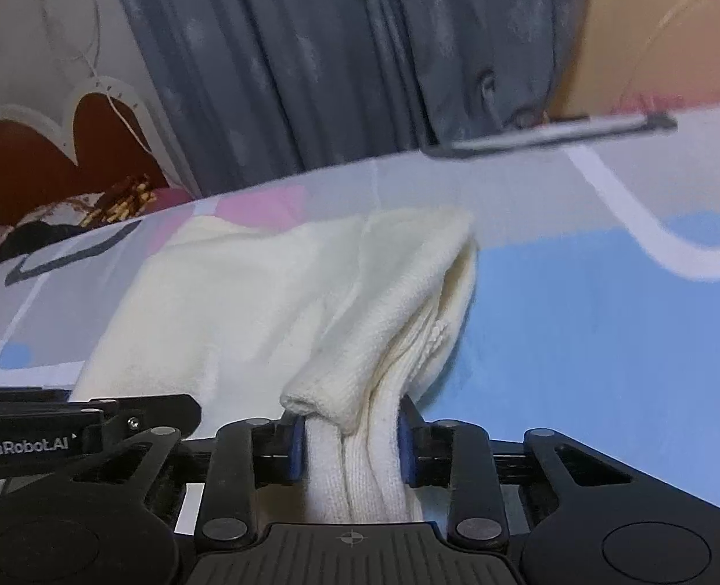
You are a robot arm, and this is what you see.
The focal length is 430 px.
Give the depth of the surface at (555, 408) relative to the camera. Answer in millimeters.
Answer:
approx. 168mm
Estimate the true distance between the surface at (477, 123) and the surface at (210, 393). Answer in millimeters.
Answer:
approx. 1120mm
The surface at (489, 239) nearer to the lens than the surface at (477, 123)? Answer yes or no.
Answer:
yes
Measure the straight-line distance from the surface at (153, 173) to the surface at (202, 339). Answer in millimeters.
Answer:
approx. 1382mm
